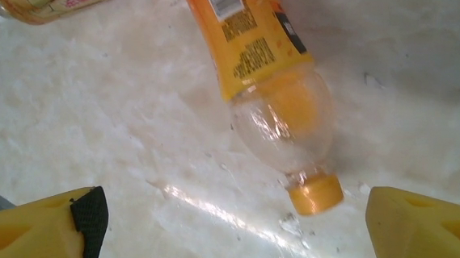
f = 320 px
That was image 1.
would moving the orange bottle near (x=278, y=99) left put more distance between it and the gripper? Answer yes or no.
No.
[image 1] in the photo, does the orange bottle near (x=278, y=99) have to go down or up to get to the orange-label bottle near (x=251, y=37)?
Up.
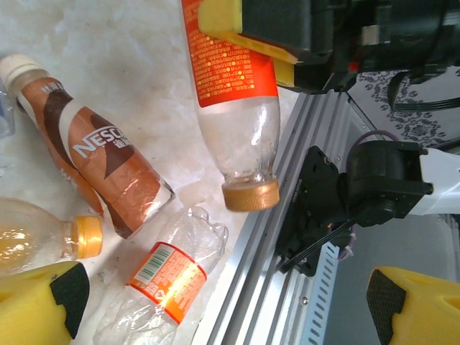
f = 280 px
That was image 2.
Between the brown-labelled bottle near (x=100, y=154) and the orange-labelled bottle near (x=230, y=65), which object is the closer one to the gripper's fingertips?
The orange-labelled bottle.
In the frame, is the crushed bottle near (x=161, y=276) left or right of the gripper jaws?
Left.
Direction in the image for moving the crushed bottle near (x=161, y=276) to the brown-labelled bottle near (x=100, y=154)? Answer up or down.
Up.
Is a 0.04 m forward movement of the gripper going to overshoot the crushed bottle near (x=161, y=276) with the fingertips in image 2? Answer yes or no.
No.
